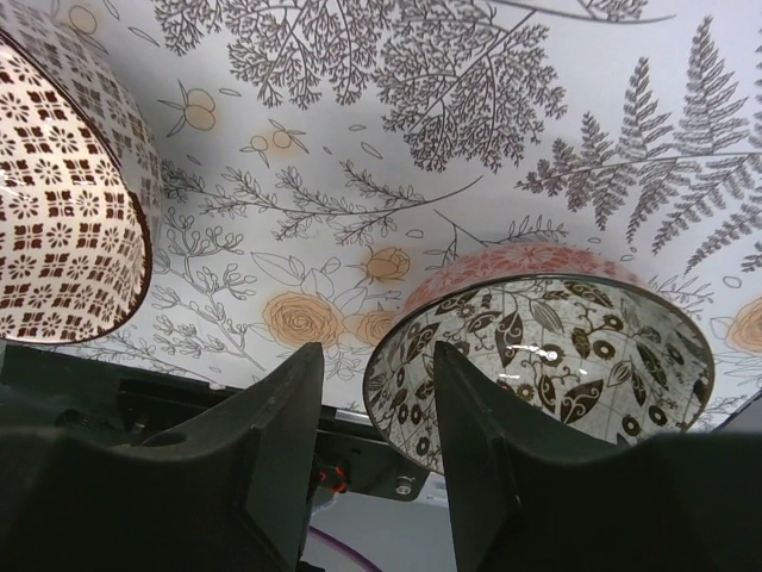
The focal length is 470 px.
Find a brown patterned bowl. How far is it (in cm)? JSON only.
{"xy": [75, 225], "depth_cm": 18.0}
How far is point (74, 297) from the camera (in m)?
0.167
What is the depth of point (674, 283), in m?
0.195
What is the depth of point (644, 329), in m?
0.169
